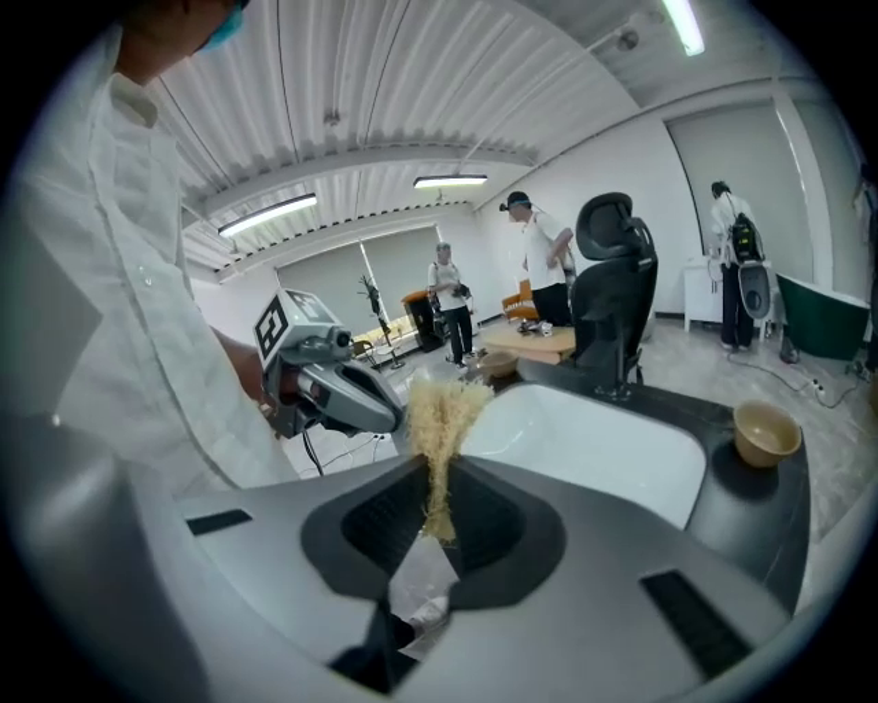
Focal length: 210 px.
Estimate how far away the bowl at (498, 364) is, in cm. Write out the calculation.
Real size ≈ 11.4 cm
Edge pixels: (479, 364), (516, 364)
Apparent size = 516 − 479 = 37 px
Depth = focal length × real size / apparent size = 210 × 11.4 / 37 = 64.7 cm
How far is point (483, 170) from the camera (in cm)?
273.8
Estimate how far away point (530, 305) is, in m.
3.609
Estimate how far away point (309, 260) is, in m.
3.222
